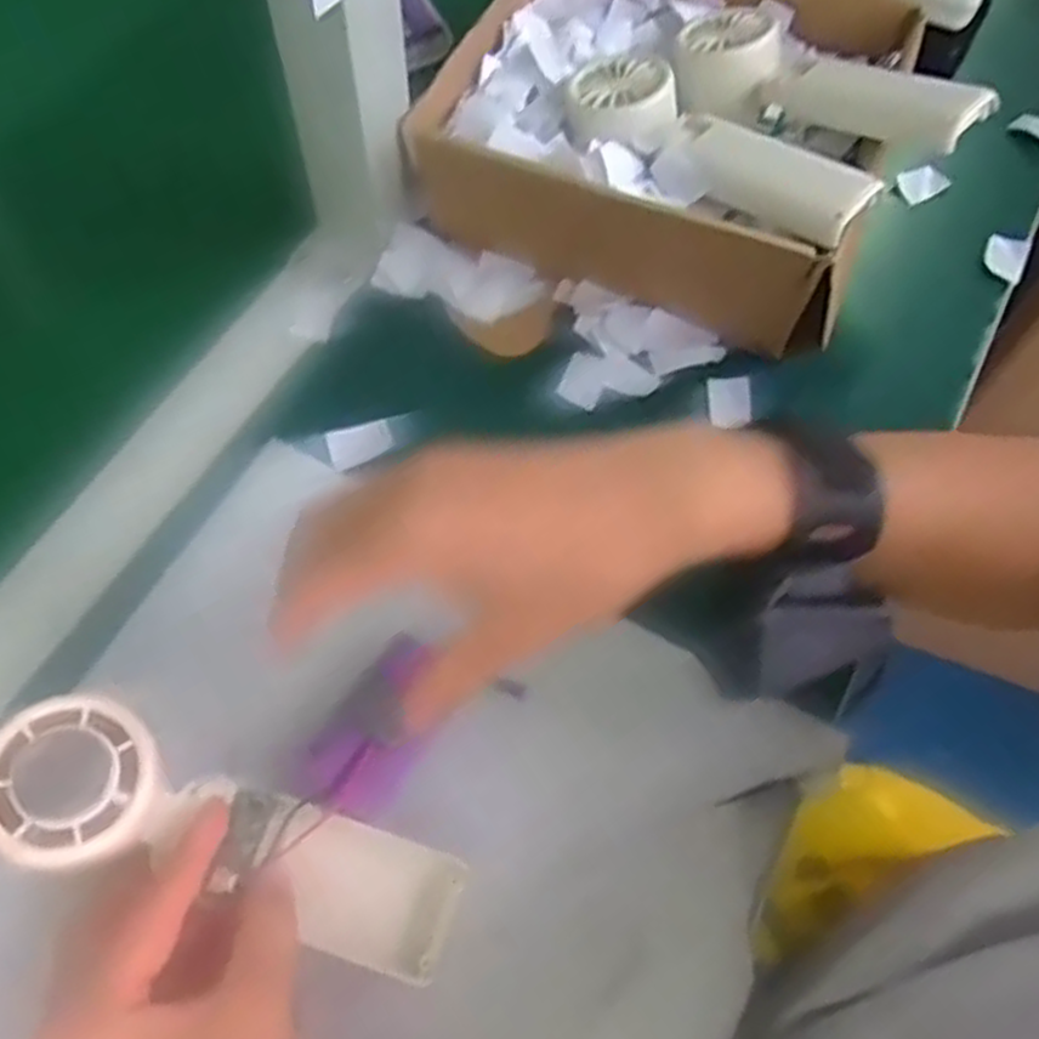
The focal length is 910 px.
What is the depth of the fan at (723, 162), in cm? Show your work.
Edges: (573, 74), (848, 227)
Physical size ≈ 14.9 cm
Size in pixels = √((848 - 573)² + (227 - 74)²) = 315 px
Depth = focal length × physical size / size in pixels = 910 × 14.9 / 315 = 43.0 cm
